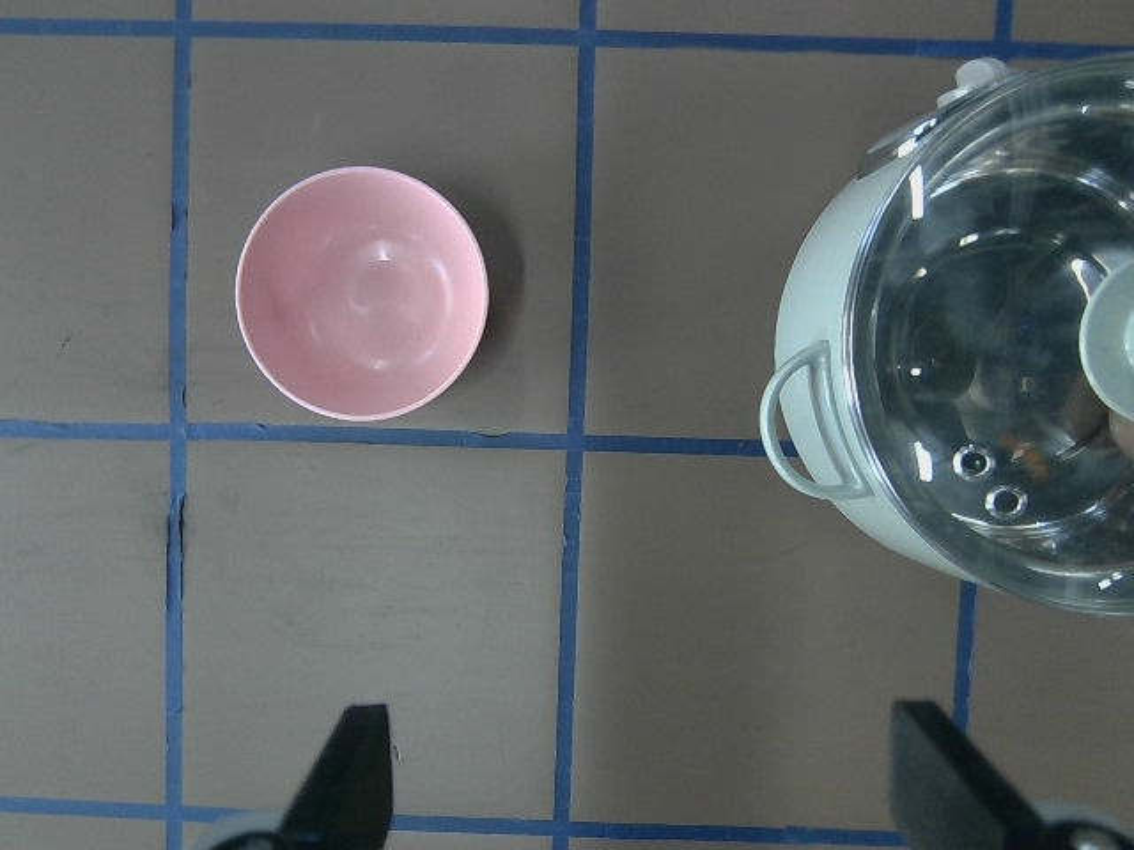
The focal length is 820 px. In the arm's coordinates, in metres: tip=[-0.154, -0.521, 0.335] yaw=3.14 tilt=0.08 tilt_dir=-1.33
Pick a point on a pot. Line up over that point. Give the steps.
Pot: at (950, 385)
Going straight down, the gripper lands at: (603, 504)
Offset right in the picture ≈ 0.186 m
Offset up in the picture ≈ 0.069 m
Picture right, in the arm's axes = (cos(yaw), sin(yaw)) = (cos(3.14), sin(3.14)) = (-1.000, 0.002)
Picture up, in the arm's axes = (-sin(yaw), cos(yaw)) = (-0.002, -1.000)
Move = offset right · picture right + offset up · picture up = 0.186 · (-1.000, 0.002) + 0.069 · (-0.002, -1.000) = (-0.186, -0.069) m
New position = tip + move = (-0.154, -0.521) + (-0.186, -0.069) = (-0.340, -0.590) m
Distance to move = √((-0.186)² + (-0.069)²) = 0.198 m
Lined up already (within 0.02 m)? 0.198 ≥ 0.02, so no
